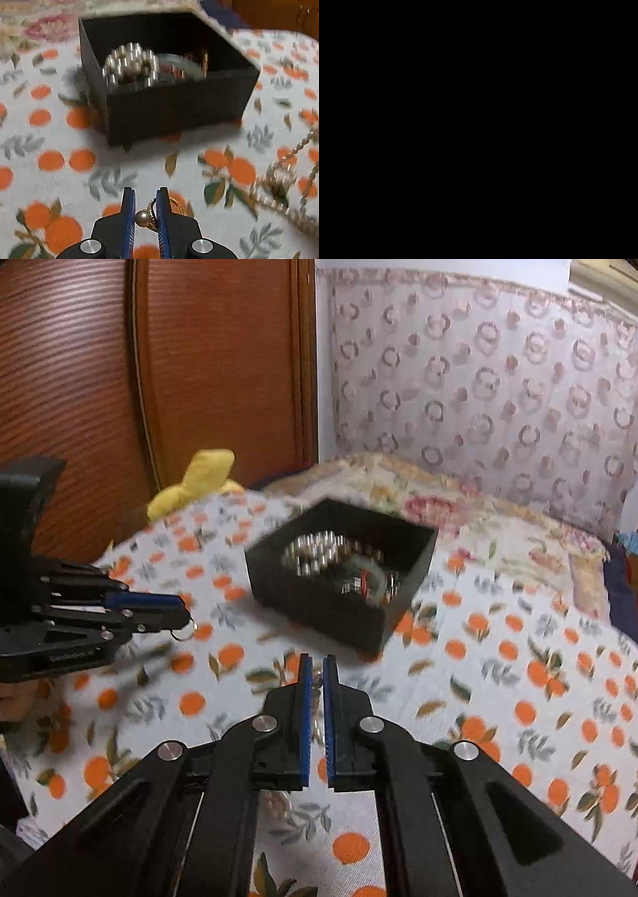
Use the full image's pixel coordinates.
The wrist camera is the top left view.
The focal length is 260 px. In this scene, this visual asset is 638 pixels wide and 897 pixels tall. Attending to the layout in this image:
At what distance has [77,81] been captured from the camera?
0.255m

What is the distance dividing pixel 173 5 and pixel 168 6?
3.9cm

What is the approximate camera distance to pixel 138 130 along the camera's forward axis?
19.7 cm

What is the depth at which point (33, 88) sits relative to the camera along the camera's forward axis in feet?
0.790

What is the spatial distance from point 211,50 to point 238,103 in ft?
0.230

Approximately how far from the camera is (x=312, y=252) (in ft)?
0.504

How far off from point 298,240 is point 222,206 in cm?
6.5

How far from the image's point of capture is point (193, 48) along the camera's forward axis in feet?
0.932

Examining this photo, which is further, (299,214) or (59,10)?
(59,10)

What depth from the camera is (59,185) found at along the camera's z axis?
0.565 ft

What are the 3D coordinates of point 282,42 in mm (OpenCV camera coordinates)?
(211, -148, 395)

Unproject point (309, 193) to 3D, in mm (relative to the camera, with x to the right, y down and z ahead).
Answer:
(127, 53, 191)

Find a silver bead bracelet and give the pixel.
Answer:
[132,67]

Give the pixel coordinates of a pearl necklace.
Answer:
(280,181)

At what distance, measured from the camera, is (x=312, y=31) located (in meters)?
1.270

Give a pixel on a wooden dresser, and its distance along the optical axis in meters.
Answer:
(317, 11), 1.196 meters

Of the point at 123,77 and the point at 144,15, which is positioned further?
the point at 144,15

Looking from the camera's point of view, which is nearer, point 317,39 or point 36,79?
point 36,79

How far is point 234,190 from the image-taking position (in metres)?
0.187

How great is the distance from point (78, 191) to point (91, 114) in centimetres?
7.7

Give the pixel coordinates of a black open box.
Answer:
(168, 79)
